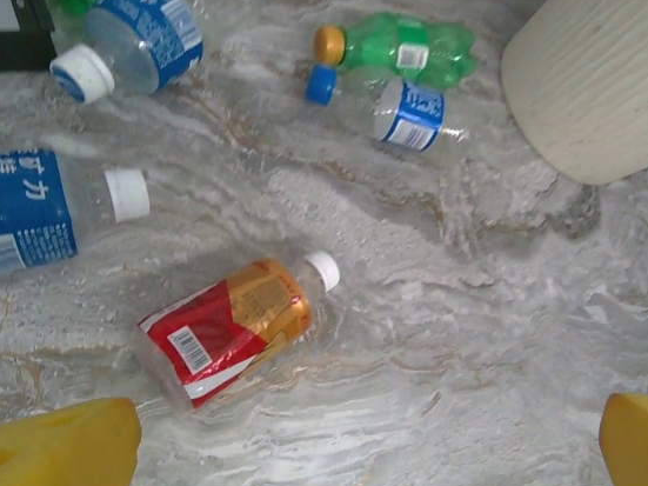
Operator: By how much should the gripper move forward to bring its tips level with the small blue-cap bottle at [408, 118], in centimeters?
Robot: 32.5 centimeters
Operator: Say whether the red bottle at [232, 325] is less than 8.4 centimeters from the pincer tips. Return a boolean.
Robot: false
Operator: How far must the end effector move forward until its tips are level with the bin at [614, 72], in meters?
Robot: 0.383 meters
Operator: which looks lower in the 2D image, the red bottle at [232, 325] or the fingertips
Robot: the fingertips
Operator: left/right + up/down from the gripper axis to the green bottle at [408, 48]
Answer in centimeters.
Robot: 3.6 centimeters right / 5.6 centimeters up
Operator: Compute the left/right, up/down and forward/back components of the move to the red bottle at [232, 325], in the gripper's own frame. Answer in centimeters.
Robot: 7.5 centimeters left / 7.9 centimeters down / 14.6 centimeters forward
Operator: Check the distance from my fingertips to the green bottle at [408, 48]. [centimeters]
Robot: 37.5 centimeters
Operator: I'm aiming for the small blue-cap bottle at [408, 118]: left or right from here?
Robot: right
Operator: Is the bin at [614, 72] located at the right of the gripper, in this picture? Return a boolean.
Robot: true
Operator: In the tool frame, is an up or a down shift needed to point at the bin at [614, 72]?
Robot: up
